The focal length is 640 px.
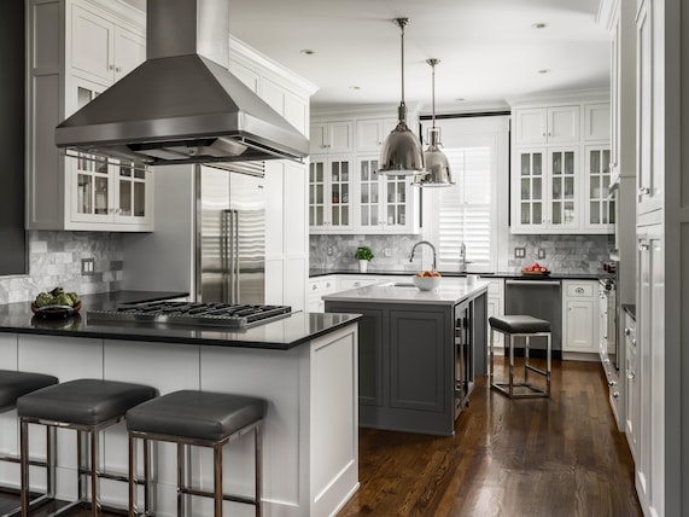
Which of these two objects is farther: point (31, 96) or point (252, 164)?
point (252, 164)

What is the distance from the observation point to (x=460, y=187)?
25.5 ft

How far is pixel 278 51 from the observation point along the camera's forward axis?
5510mm

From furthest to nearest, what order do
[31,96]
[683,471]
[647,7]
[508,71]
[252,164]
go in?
[508,71], [252,164], [31,96], [647,7], [683,471]

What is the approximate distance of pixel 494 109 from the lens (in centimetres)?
759

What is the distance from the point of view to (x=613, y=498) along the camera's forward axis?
127 inches

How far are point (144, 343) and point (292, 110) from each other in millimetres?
3533

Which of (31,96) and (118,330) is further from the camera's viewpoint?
(31,96)

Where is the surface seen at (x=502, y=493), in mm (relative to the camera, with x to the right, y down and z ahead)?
(807, 1199, 3286)

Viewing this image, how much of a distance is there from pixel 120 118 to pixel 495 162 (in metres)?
5.61

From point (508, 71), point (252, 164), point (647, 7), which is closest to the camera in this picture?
point (647, 7)

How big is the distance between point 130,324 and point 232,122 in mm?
1125

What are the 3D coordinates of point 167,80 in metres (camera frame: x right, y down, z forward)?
(-0.79, -0.79, 2.85)

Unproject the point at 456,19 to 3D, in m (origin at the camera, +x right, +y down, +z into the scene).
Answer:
(0.83, -1.77, 4.77)

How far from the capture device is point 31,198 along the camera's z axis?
400cm

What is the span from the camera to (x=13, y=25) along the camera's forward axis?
3.94m

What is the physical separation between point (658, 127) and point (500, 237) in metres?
5.27

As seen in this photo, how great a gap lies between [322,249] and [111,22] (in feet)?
15.2

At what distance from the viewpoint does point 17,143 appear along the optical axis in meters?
3.99

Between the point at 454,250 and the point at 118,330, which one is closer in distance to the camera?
the point at 118,330

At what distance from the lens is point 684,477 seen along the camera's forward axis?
222cm

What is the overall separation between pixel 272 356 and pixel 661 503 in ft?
5.29

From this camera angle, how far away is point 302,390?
2758 millimetres
